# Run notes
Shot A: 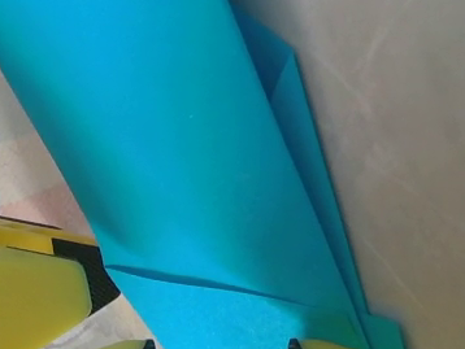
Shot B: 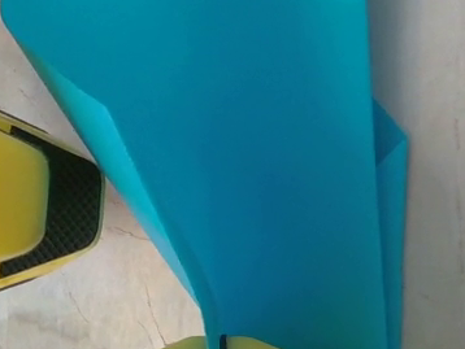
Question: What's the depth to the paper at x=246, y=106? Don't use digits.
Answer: Ten centimetres

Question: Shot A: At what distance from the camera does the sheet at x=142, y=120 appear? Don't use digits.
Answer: Ten centimetres

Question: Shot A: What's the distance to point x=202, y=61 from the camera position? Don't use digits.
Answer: Nine centimetres

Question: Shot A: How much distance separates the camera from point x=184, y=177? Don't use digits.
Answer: Ten centimetres

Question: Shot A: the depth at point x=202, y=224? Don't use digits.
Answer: Ten centimetres

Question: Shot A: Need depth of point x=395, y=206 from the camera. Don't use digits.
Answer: Seven centimetres

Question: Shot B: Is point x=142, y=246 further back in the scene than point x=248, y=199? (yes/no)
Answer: Yes

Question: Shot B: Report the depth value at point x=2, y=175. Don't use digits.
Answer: Seven centimetres

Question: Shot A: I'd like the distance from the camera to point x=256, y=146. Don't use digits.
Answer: Nine centimetres

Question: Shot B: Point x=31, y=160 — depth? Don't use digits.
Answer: Eight centimetres

